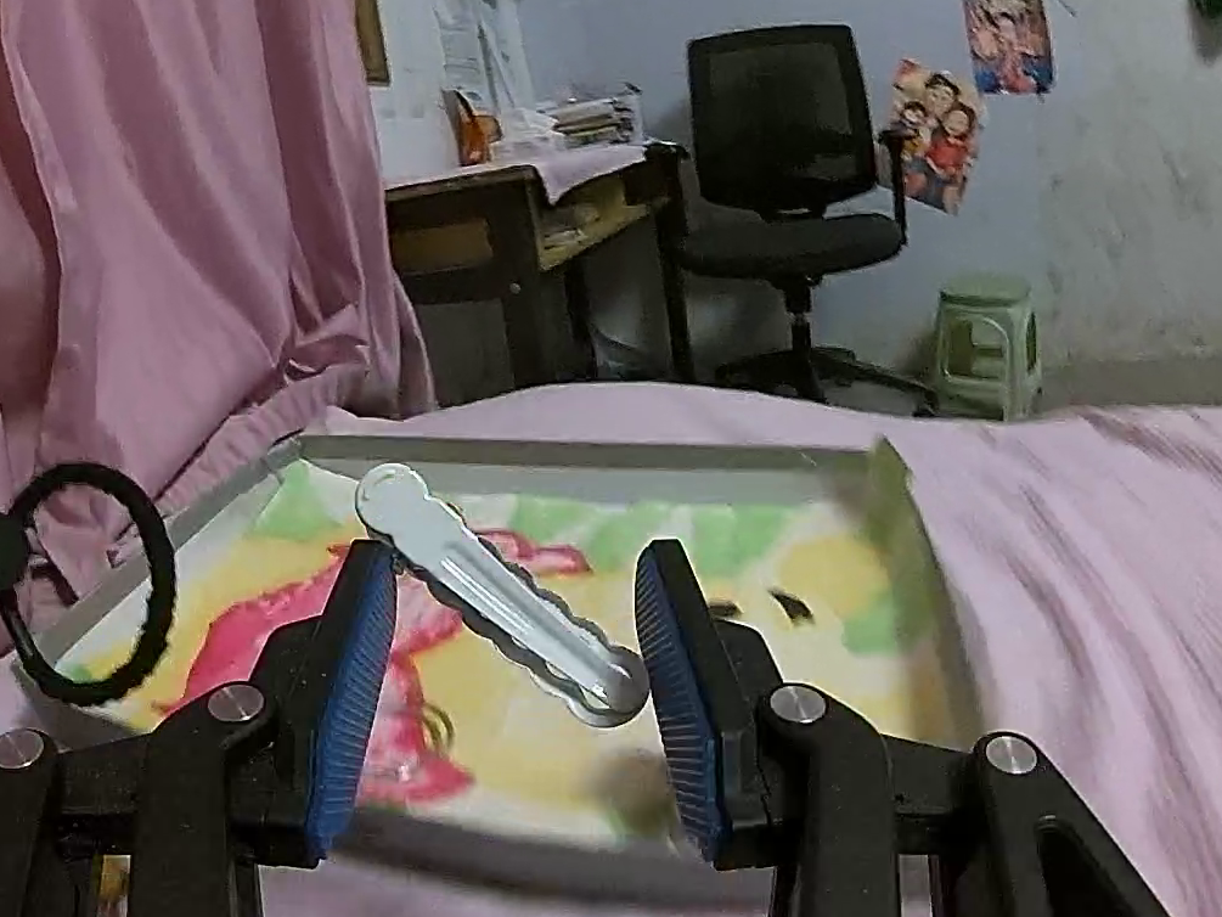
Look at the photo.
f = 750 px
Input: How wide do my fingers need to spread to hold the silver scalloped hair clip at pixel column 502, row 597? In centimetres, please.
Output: 1.2
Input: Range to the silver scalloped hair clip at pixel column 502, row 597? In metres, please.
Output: 0.110
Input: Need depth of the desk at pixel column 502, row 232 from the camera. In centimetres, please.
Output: 103.1
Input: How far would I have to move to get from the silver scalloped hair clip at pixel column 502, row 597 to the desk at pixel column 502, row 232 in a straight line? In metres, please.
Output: 0.948
